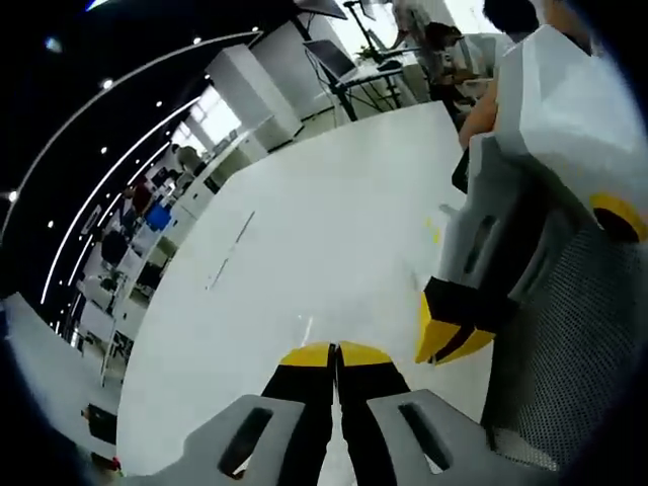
Tell me the distance from the viewpoint to the bench near x=304, y=233. In inches, please. Roughly is fine. Reply in plain English. Depth: 17 inches.
I'm trying to figure out how much farther back the stand near x=342, y=97 is than the surface at x=326, y=302. Any idea in inches? Roughly is fine. Reply in plain English. The gap is 19 inches.
From this vantage point, how far off is the surface at x=271, y=257 in inches? Roughly is fine. Reply in plain English. Estimated at 17 inches.
